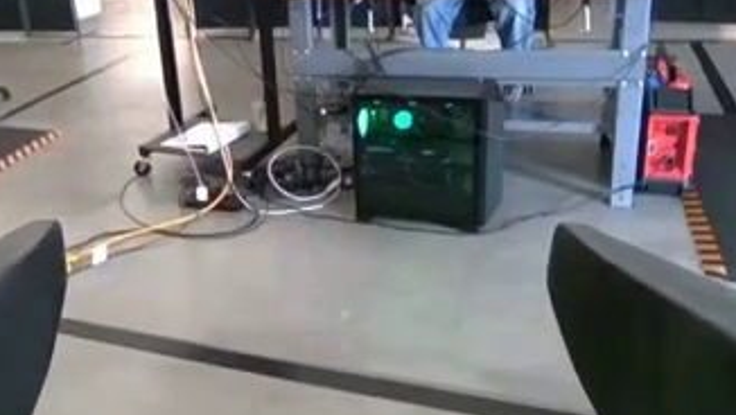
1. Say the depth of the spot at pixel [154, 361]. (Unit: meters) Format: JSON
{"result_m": 2.020}
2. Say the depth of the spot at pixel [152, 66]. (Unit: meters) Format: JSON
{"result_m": 4.742}
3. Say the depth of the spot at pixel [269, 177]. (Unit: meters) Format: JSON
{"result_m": 2.935}
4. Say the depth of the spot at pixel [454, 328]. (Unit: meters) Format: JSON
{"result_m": 2.165}
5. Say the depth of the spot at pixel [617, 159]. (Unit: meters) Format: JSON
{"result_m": 2.788}
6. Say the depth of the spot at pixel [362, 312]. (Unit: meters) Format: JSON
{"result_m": 2.234}
